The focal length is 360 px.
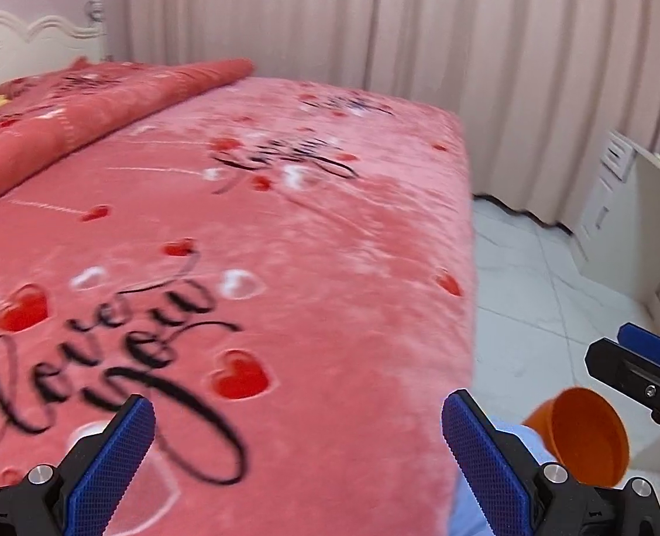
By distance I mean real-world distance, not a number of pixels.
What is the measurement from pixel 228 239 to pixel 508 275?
129.9 cm

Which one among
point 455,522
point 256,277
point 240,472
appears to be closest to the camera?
point 240,472

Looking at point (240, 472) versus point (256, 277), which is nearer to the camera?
point (240, 472)

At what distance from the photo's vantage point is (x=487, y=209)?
1877mm

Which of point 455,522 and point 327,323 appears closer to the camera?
point 455,522

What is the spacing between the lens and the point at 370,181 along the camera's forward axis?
0.667 metres

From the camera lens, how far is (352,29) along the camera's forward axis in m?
1.560

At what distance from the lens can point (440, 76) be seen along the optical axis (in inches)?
62.24

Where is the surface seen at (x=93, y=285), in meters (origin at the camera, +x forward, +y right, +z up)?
(0.375, -0.291, -0.016)

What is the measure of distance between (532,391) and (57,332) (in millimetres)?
1171

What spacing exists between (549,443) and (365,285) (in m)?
0.388

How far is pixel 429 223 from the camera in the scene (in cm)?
57.2

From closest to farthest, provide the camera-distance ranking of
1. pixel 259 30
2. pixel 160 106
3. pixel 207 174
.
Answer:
pixel 207 174
pixel 160 106
pixel 259 30

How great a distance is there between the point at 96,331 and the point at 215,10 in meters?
2.093

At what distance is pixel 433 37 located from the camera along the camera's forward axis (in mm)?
1465

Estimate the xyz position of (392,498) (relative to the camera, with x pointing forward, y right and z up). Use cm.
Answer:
(23.5, 5.3, -17.6)

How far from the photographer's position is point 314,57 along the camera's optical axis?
5.612ft

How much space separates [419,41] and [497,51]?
1.310 ft

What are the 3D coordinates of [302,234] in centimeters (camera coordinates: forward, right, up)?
(49.4, -3.7, 4.6)

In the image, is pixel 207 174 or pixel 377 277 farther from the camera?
pixel 207 174

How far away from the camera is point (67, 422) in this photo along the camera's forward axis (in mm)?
232

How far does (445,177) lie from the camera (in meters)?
0.747

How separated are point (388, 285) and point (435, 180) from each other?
1.266 ft
